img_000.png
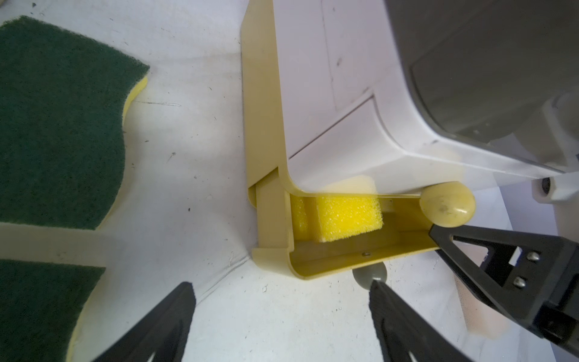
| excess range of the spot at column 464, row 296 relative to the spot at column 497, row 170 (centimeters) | 18.6 |
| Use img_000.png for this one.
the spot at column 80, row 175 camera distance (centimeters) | 11.5 |
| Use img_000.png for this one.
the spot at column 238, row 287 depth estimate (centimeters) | 16.0 |
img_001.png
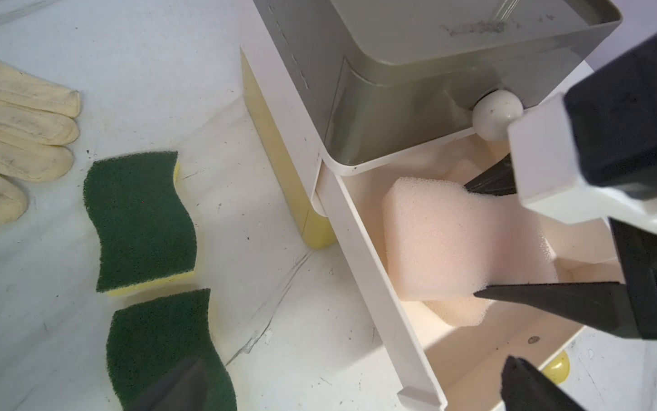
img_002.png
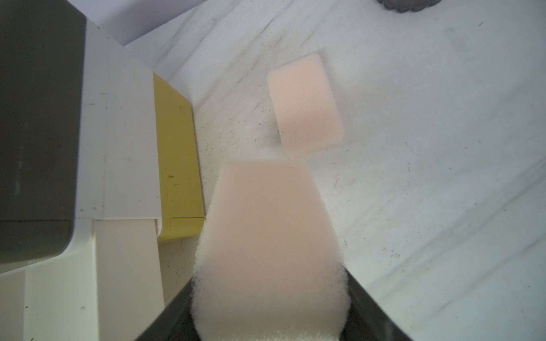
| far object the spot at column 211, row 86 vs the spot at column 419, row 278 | spot at column 211, row 86 |
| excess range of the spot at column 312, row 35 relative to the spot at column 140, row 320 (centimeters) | 12.9 |
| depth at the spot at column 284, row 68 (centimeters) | 24.8 |
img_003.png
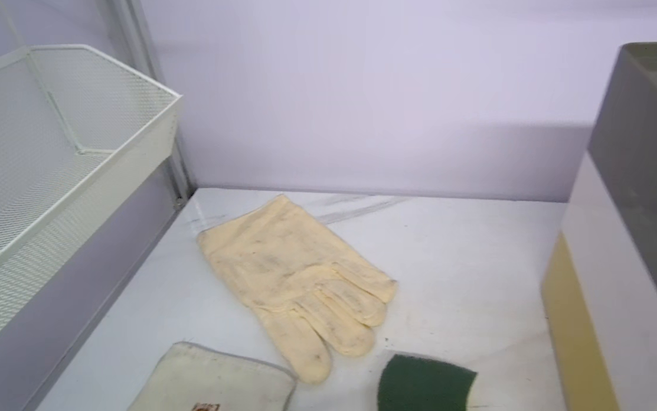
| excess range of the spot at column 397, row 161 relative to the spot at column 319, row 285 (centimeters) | 13.3 |
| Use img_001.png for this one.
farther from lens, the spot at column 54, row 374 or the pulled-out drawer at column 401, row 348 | spot at column 54, row 374 |
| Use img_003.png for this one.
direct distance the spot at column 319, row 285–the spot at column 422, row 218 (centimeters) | 16.3 |
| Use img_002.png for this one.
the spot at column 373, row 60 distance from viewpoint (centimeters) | 24.2 |
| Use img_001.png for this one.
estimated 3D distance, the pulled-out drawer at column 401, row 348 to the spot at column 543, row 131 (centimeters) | 14.0 |
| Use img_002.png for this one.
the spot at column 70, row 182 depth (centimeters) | 12.9 |
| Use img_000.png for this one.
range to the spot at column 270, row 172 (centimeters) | 14.4 |
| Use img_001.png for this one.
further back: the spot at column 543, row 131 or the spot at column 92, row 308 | spot at column 92, row 308 |
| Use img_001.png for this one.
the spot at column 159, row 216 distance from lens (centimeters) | 27.8 |
